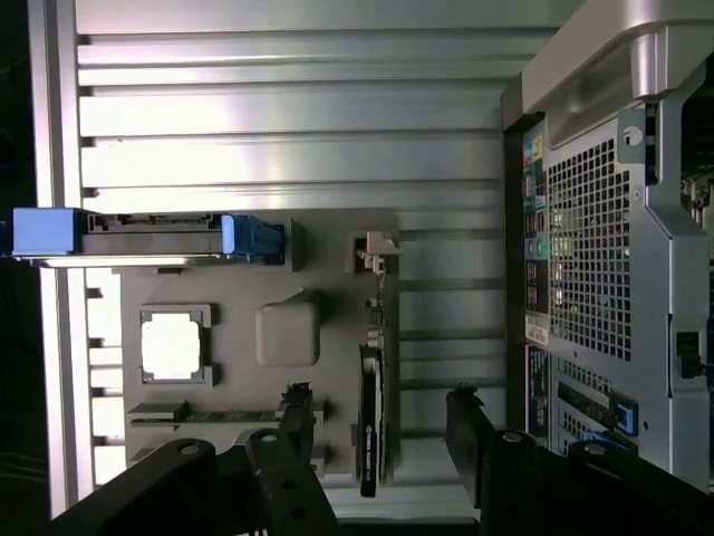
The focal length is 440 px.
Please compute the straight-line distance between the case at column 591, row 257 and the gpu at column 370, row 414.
Somewhere around 15.8 centimetres.
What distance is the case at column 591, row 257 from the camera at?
Roughly 24.3 centimetres from the viewpoint.
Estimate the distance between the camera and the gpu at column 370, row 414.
Approximately 27.1 centimetres.
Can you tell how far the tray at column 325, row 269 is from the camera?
That's 34.5 centimetres.
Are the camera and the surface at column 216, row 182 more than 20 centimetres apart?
yes
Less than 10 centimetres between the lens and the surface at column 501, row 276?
no
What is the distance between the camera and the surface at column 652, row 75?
Roughly 18.7 centimetres from the viewpoint.
